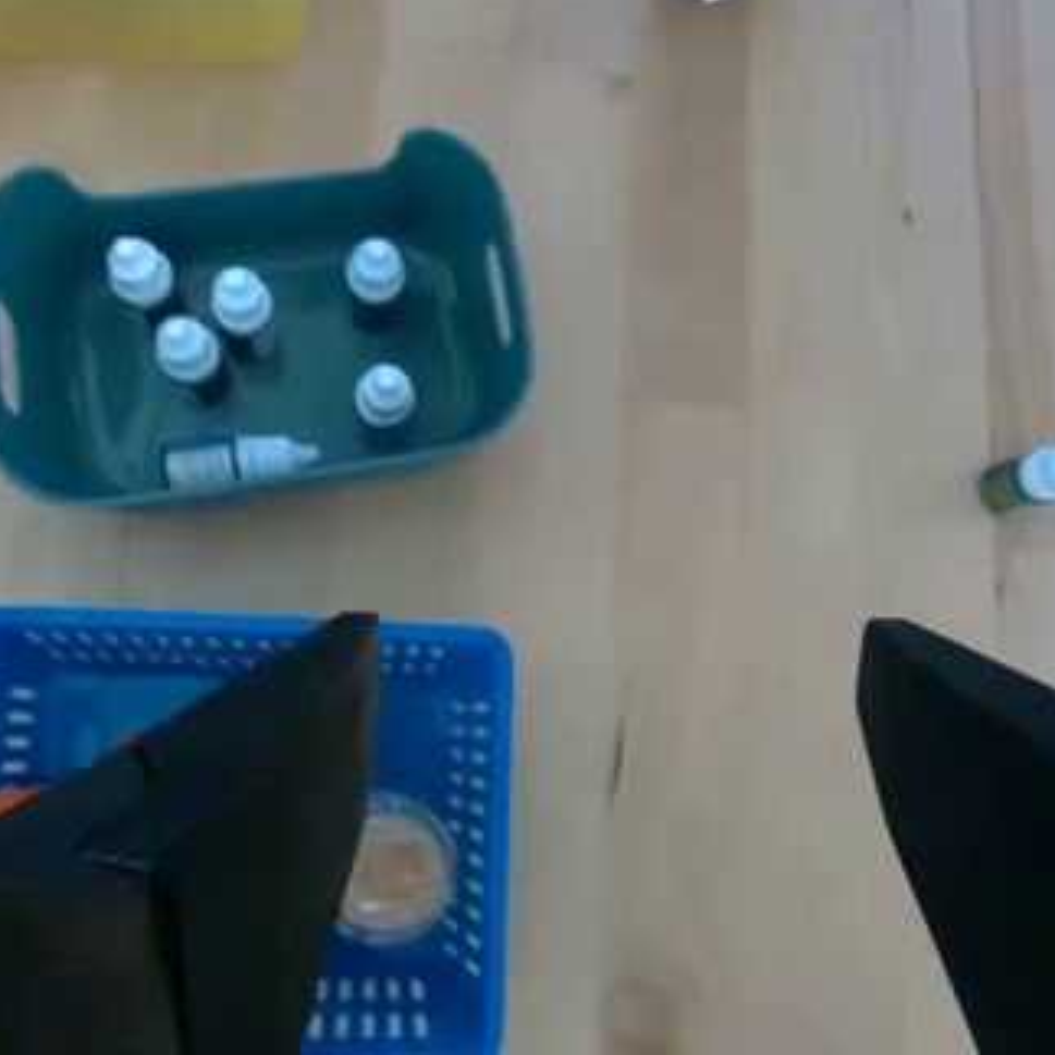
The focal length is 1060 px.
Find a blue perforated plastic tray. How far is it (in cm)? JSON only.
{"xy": [458, 779], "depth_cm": 31.8}
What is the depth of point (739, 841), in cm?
34.7
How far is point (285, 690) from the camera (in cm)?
8.5
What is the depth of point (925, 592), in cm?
37.6
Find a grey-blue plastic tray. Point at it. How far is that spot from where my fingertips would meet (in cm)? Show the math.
Where the fingertips would meet: pixel (617, 662), depth ≈ 11.0 cm
Grey-blue plastic tray: pixel (40, 416), depth ≈ 31.9 cm
Ahead = object depth - fingertip depth = 31.9 - 11.0 = 20.9 cm
Right of the fingertips ≈ -15.5 cm
Down from the fingertips ≈ -3.8 cm
Straight-line distance = √(ahead² + right² + down²) = √(20.9² + (-15.5)² + (-3.8)²) = 26.3 cm
